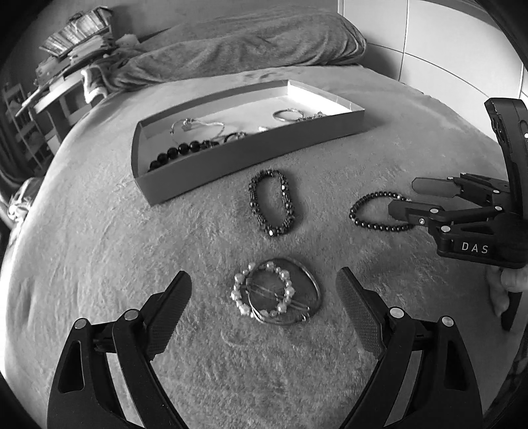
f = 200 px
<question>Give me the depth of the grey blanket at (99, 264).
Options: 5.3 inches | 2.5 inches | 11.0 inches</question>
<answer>5.3 inches</answer>
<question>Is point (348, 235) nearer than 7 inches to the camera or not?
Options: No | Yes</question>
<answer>Yes</answer>
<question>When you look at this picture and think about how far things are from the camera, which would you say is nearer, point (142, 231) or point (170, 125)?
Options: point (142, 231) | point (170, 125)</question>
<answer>point (142, 231)</answer>
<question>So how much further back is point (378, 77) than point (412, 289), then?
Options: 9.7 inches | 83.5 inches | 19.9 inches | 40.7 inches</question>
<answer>19.9 inches</answer>
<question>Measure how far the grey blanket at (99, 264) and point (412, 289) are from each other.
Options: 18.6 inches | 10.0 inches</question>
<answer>10.0 inches</answer>
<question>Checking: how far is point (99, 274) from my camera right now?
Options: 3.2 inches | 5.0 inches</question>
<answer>5.0 inches</answer>
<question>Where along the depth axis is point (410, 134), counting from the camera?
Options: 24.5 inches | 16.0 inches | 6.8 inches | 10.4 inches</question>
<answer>10.4 inches</answer>
